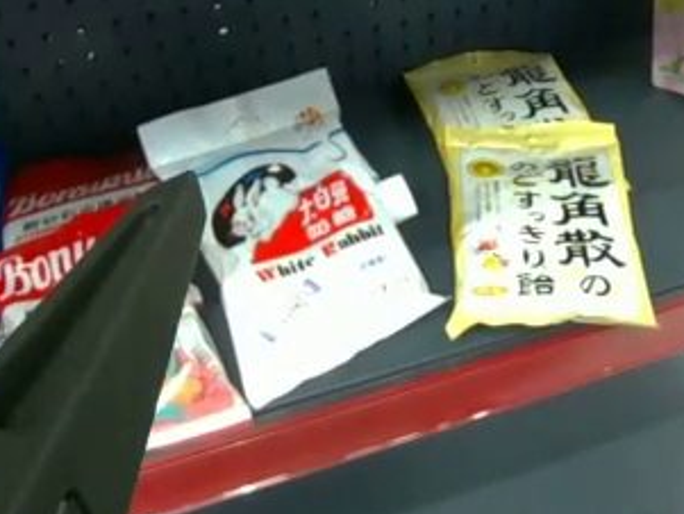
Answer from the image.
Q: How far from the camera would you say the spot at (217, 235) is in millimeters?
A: Around 486 millimetres
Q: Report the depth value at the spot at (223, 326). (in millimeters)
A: Around 476 millimetres
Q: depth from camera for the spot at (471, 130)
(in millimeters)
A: Around 568 millimetres
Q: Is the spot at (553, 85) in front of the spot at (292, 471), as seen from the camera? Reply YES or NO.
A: NO
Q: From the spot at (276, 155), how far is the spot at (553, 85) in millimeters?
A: Around 242 millimetres
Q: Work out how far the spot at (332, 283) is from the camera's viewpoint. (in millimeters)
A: Around 472 millimetres
